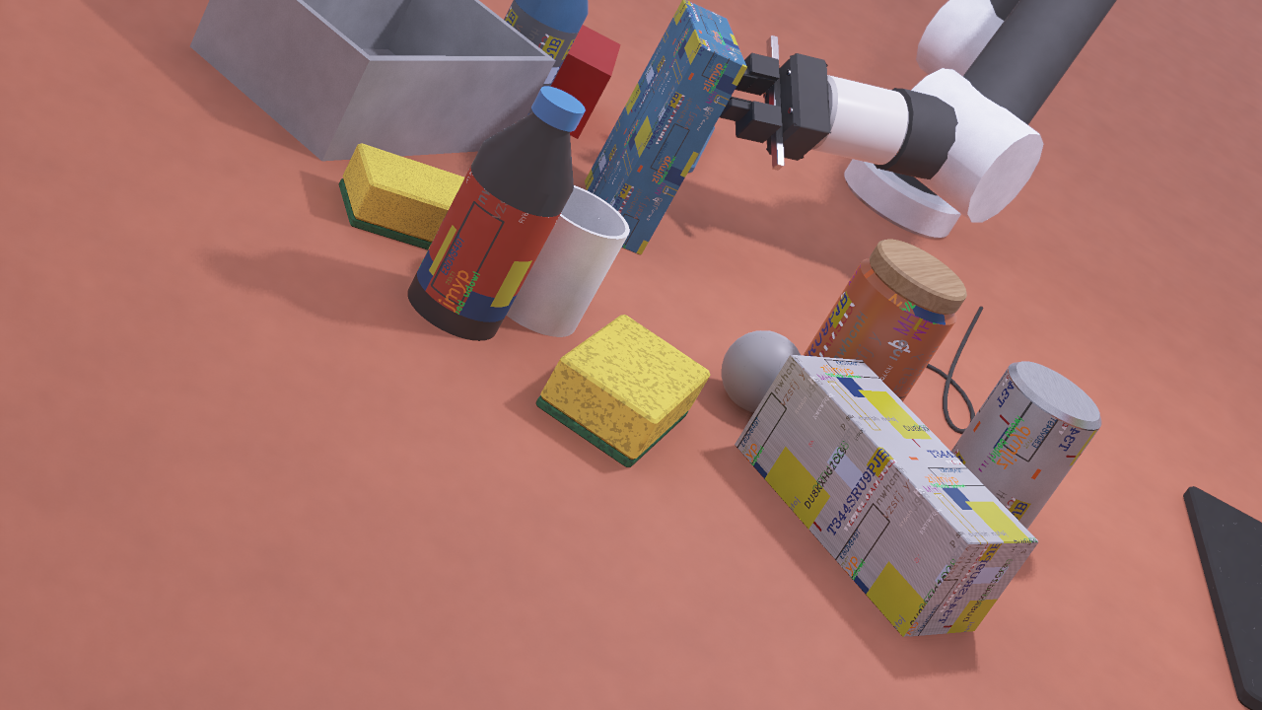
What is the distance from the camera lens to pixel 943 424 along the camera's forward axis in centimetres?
148.8

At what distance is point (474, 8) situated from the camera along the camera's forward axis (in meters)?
1.523

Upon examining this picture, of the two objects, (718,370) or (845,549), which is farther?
(718,370)

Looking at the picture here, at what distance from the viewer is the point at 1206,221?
244.4 cm

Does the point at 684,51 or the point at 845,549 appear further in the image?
the point at 684,51

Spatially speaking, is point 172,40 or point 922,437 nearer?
point 922,437

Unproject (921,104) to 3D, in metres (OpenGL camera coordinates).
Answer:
(0.233, 0.201, -1.565)

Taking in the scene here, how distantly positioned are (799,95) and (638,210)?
6.67 inches

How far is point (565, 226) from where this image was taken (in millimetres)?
1253

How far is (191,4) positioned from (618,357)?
48.1cm

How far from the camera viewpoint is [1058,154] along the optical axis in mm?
2365

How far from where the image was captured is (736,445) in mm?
1285

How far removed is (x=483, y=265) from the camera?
1.204m

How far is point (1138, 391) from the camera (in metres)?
1.772

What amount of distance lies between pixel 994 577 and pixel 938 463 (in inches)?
3.11

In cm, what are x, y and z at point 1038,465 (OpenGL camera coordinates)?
(27.5, -7.5, -132.0)

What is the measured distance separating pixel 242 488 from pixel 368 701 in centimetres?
14.9

